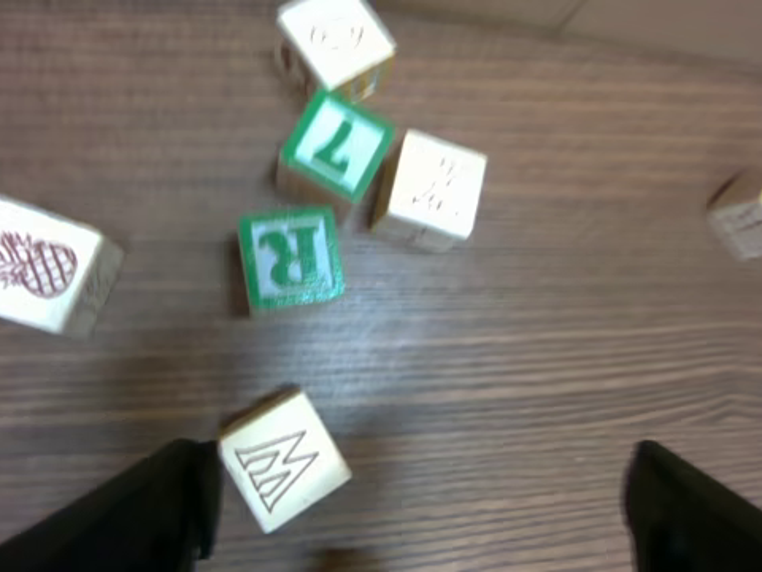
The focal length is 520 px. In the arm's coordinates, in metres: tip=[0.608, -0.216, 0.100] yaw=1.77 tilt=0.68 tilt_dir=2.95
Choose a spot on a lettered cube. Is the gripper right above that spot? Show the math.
Lettered cube: at (37, 270)
Going straight down, the gripper lands at: (335, 431)
Offset right in the picture ≈ -0.084 m
Offset up in the picture ≈ 0.045 m
Picture right, in the arm's axes = (cos(yaw), sin(yaw)) = (cos(1.77), sin(1.77)) = (-0.198, 0.980)
Picture up, in the arm's axes = (-sin(yaw), cos(yaw)) = (-0.980, -0.198)
Move = offset right · picture right + offset up · picture up = -0.084 · (-0.198, 0.980) + 0.045 · (-0.980, -0.198) = (-0.027, -0.091) m
Goal = tip + move = (0.608, -0.216) + (-0.027, -0.091) = (0.581, -0.307) m
Length of the move = √((-0.027)² + (-0.091)²) = 0.095 m
Lined up (within 0.02 m)? 0.095 ≥ 0.02, so no
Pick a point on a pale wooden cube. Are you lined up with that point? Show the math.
Pale wooden cube: at (283, 459)
Going straight down, the gripper lands at: (335, 431)
Offset right in the picture ≈ -0.015 m
Offset up in the picture ≈ -0.008 m
Picture right, in the arm's axes = (cos(yaw), sin(yaw)) = (cos(1.77), sin(1.77)) = (-0.198, 0.980)
Picture up, in the arm's axes = (-sin(yaw), cos(yaw)) = (-0.980, -0.198)
Move = offset right · picture right + offset up · picture up = -0.015 · (-0.198, 0.980) + (-0.008) · (-0.980, -0.198) = (0.011, -0.013) m
Goal = tip + move = (0.608, -0.216) + (0.011, -0.013) = (0.619, -0.229) m
Length of the move = √(0.011² + (-0.013)²) = 0.017 m
Lined up (within 0.02 m)? 0.017 < 0.02, so yes
